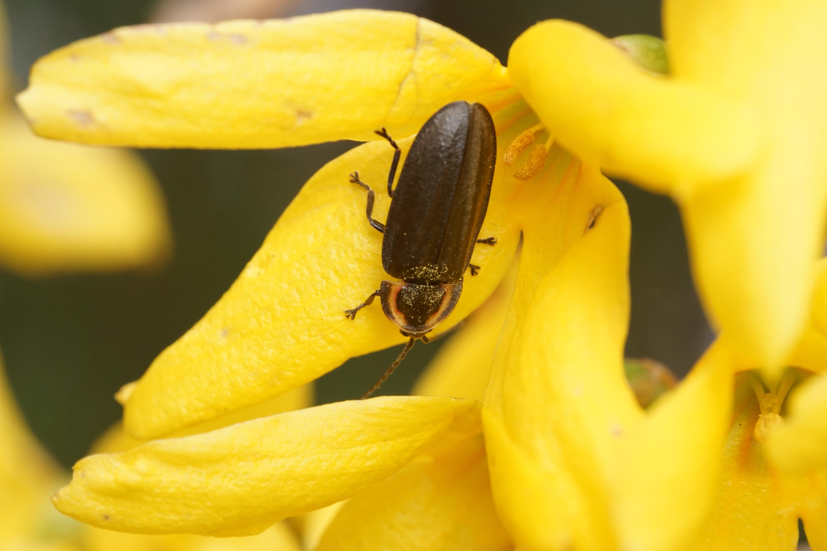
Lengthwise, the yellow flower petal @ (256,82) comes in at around 0.024 metres.
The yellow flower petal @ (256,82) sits 0.061 metres from the camera.
